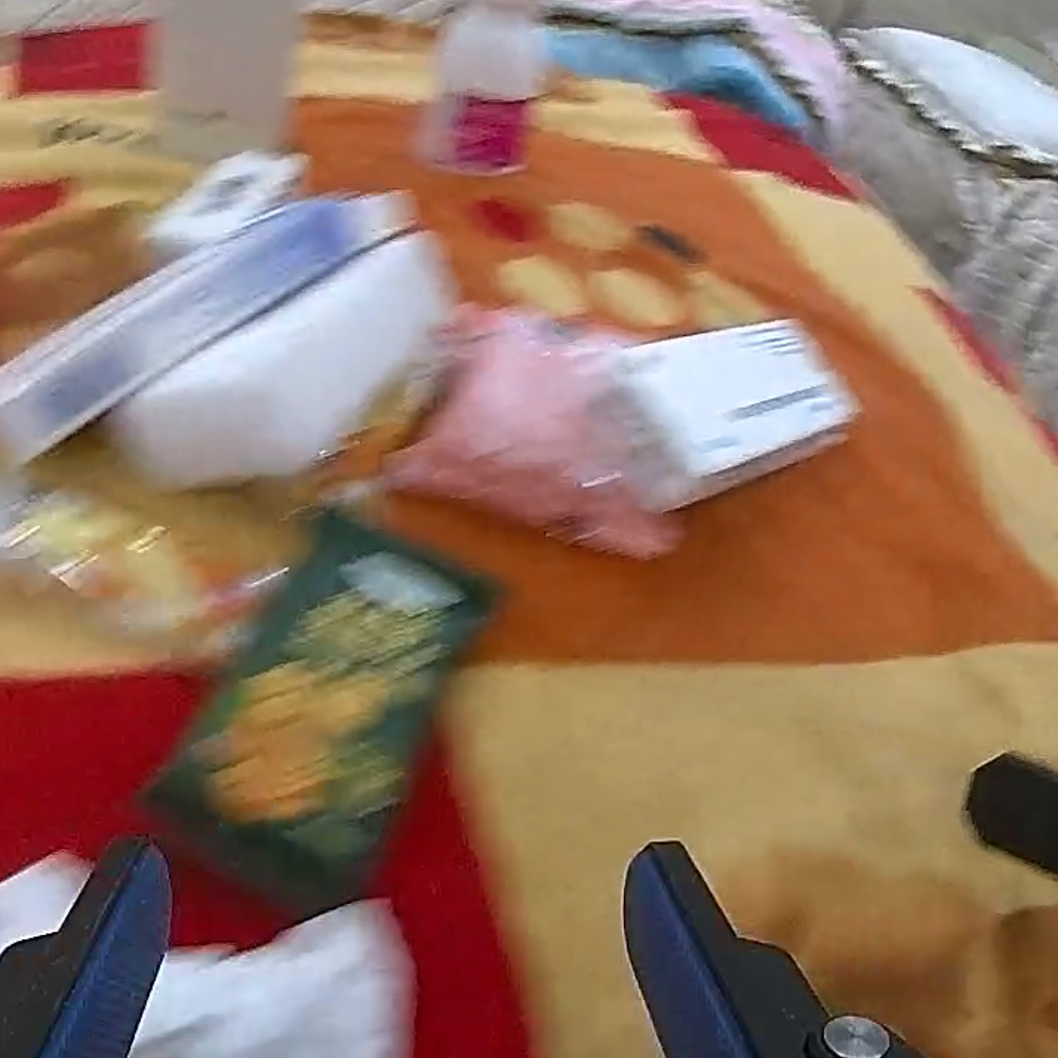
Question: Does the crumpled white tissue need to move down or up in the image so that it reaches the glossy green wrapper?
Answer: up

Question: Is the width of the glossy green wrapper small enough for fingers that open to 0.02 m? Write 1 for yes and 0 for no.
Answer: 0

